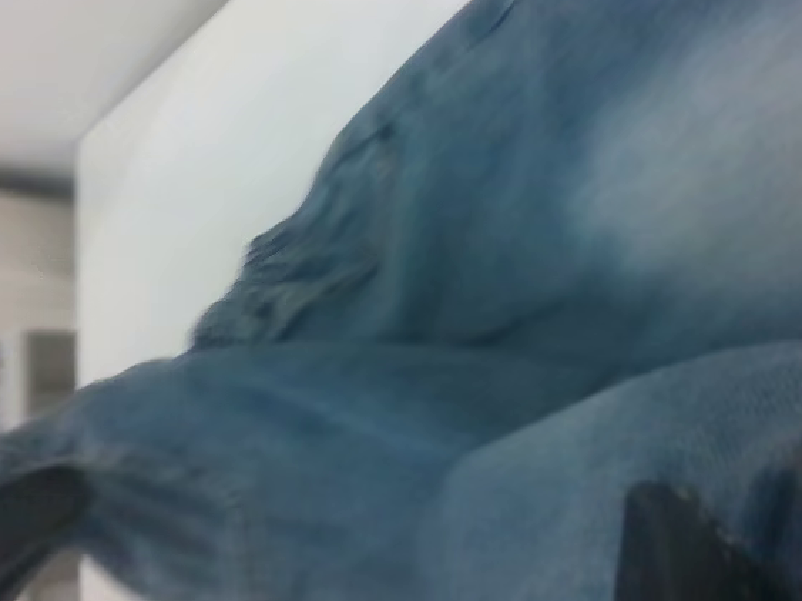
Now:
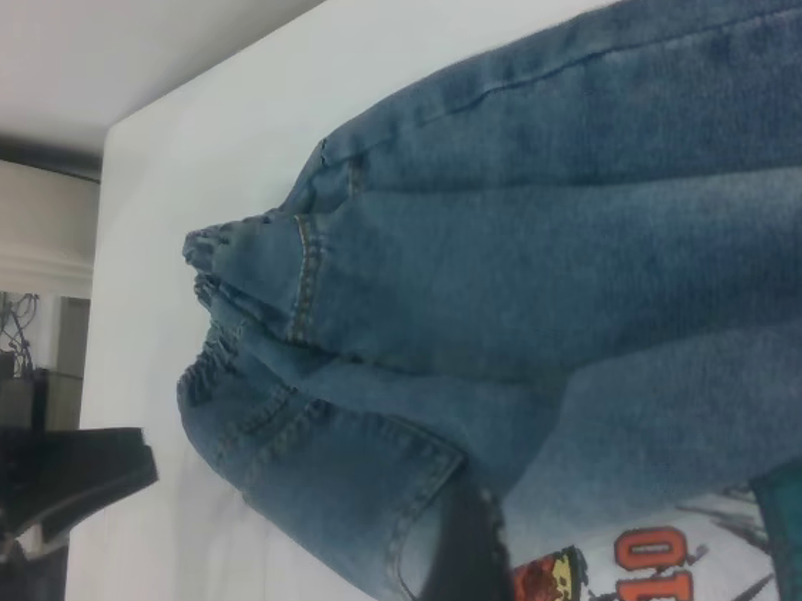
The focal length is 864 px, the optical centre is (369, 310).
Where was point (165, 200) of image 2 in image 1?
[150, 183]
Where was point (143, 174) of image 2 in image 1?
[121, 171]
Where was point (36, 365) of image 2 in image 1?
[6, 433]
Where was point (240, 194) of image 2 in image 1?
[233, 142]
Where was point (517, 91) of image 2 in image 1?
out of view
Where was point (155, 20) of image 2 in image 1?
out of view
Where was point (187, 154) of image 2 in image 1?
[169, 131]
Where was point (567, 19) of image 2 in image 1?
out of view
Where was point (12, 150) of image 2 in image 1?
out of view
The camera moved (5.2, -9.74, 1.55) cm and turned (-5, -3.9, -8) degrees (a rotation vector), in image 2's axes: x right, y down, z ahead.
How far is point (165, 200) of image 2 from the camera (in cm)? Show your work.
Match in image 1: (150, 183)
Lens distortion: small
With the camera's turn undone = (150, 183) rotated by (5, 3.9, 8) degrees = (233, 82)
Shift in y = 82 - 200 = -118 px
Pixels from centre = 82 - 310 = -228 px
Depth = (focal length × move down - pixels from centre × move ahead) / shift = (864 × (-9.74) - (-228) × 1.55) / (-118) = (-8415.36 - (-353.4)) / (-118) = -8061.96 / (-118) = 68.3 cm
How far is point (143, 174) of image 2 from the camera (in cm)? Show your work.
Match in image 1: (121, 171)
Lens distortion: small
With the camera's turn undone = (121, 171) rotated by (5, 3.9, 8) degrees = (206, 66)
Shift in y = 66 - 174 = -108 px
Pixels from centre = 66 - 310 = -244 px
Depth = (focal length × move down - pixels from centre × move ahead) / shift = (864 × (-9.74) - (-244) × 1.55) / (-108) = (-8415.36 - (-378.2)) / (-108) = -8037.16 / (-108) = 74.4 cm
